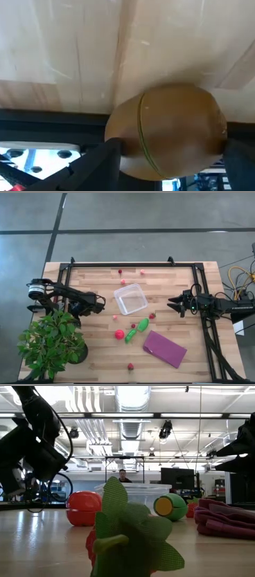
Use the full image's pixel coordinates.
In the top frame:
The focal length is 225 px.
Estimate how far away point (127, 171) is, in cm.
11.7
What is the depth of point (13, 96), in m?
0.13
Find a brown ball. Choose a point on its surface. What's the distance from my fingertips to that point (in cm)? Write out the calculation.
Where the fingertips would meet: pixel (172, 147), depth ≈ 11.0 cm
Brown ball: pixel (167, 140), depth ≈ 10.2 cm
Ahead = object depth - fingertip depth = 10.2 - 11.0 = -0.8 cm
Right of the fingertips ≈ -0.3 cm
Down from the fingertips ≈ -0.5 cm
Distance = sqrt(ahead^2 + right^2 + down^2) = sqrt((-0.8)^2 + (-0.3)^2 + (-0.5)^2) = 1.0 cm
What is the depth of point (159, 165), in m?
0.11
